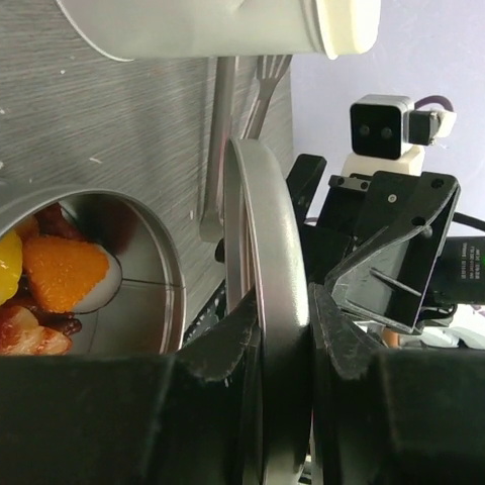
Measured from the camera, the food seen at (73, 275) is 7 in away.
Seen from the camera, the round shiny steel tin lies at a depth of 9 in.
